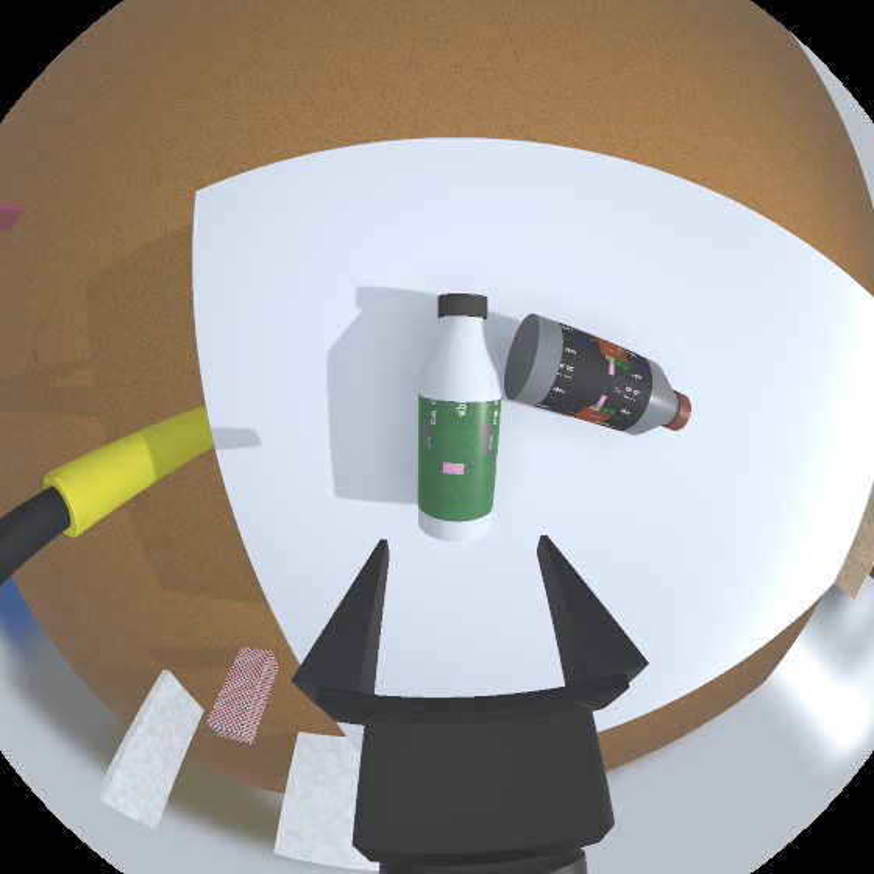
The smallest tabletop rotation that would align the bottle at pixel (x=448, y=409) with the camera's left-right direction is 89°.
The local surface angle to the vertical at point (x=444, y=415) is 63°.
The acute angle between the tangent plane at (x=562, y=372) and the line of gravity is 85°.
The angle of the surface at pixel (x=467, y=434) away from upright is 86°.
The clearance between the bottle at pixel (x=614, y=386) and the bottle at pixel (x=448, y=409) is 5 millimeters.
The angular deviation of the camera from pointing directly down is 16°.
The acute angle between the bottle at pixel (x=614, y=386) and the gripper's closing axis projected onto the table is 15°.
